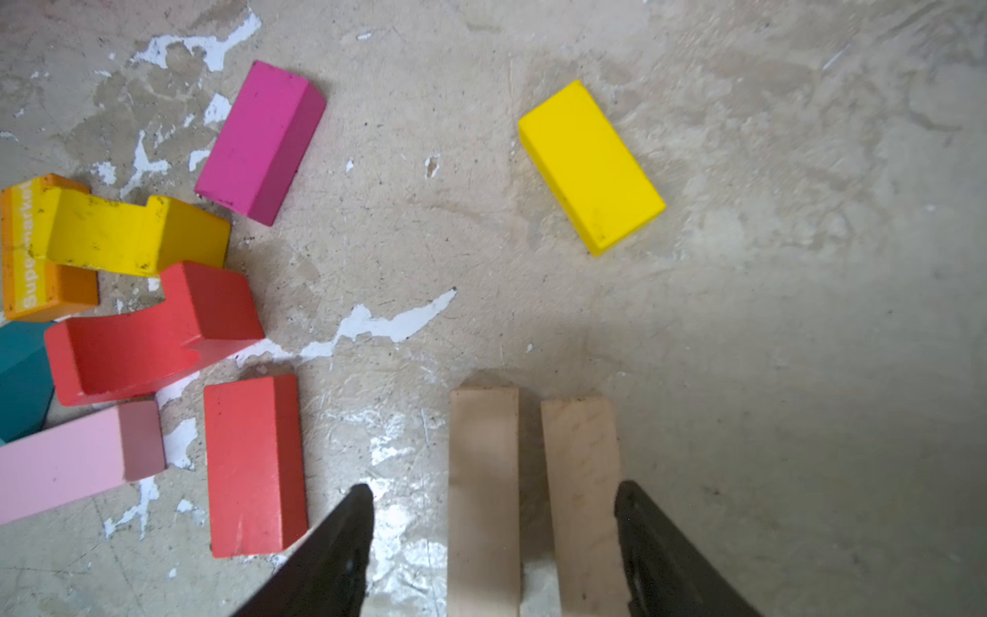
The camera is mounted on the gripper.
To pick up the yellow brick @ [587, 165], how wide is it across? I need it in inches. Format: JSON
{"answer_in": 1.2}
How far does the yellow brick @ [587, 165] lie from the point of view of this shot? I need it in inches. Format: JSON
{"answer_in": 5.1}
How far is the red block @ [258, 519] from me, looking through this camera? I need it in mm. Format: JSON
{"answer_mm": 129}
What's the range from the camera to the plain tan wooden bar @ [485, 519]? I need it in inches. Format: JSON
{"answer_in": 4.5}
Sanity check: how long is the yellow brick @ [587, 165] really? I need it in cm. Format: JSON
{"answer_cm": 5.7}
